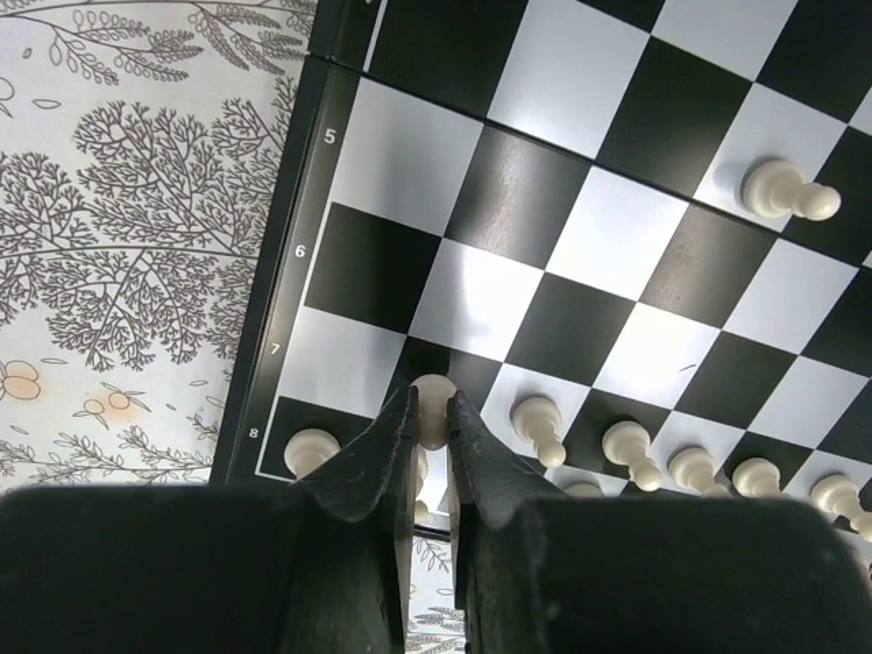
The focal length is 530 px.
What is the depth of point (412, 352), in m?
0.162
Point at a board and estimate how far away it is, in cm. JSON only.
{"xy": [510, 217], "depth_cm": 14.7}
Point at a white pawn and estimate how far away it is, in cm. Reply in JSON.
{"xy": [537, 421], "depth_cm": 16.8}
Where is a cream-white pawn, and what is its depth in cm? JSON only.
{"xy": [691, 466], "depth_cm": 18.5}
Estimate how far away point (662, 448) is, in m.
0.187
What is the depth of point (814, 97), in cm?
14.0
